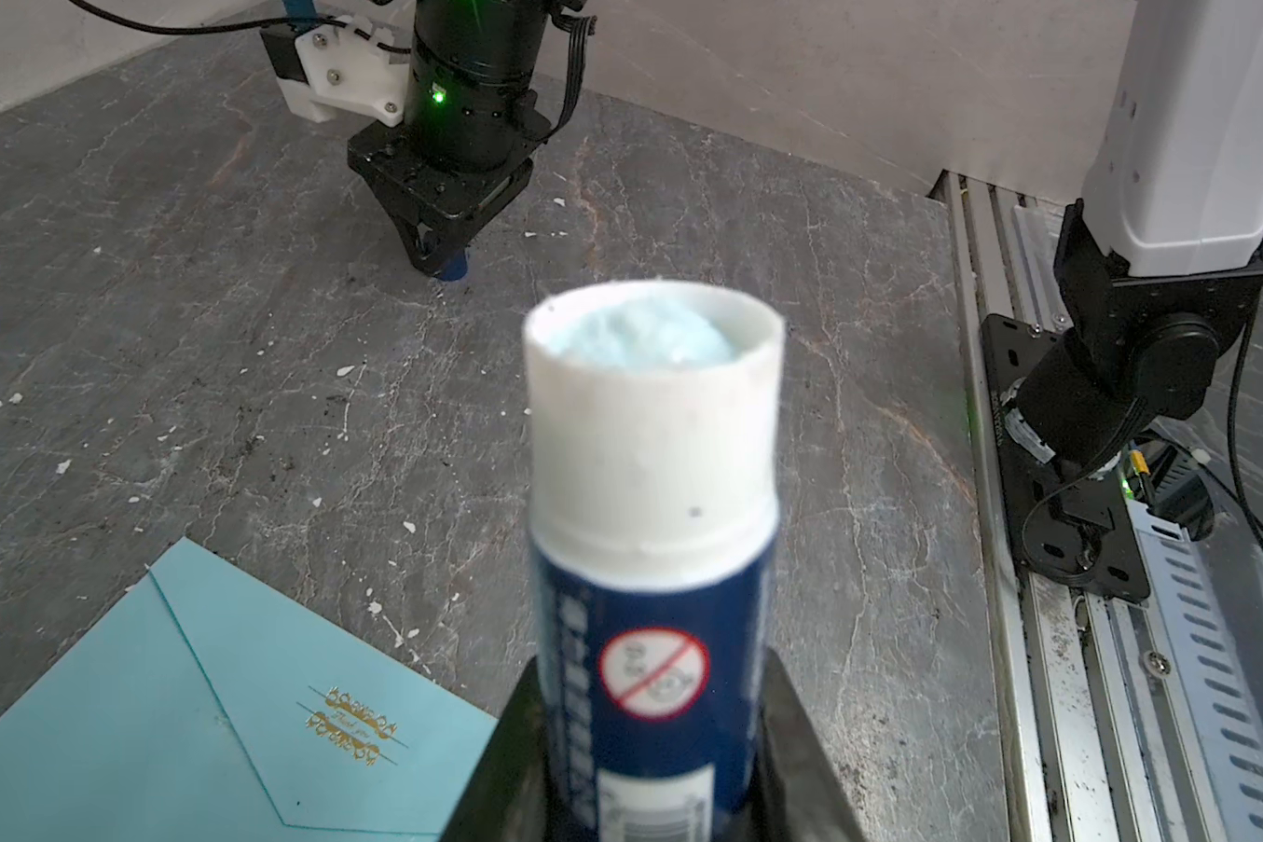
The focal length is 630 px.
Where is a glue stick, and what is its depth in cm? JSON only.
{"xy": [652, 518], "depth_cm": 5.2}
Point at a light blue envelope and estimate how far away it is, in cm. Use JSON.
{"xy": [223, 771], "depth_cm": 22.4}
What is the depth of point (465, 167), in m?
0.322
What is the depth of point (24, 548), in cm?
26.2
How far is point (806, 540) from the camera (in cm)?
33.0
